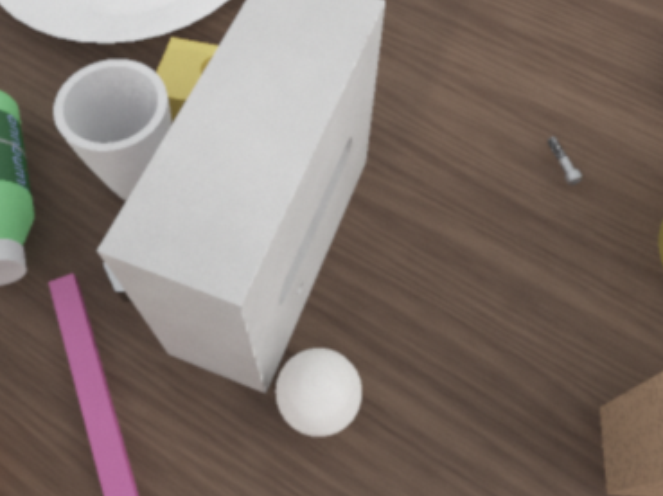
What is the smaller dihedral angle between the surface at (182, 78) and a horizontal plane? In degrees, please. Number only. 0
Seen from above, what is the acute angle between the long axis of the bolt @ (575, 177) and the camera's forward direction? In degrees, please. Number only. 22
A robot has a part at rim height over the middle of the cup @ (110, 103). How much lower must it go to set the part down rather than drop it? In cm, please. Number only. 7.1
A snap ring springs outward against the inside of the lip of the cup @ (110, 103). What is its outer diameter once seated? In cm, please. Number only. 5.0
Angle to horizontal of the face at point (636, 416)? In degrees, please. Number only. 90
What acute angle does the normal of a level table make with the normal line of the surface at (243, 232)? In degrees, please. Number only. 0
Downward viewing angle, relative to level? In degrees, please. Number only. 65
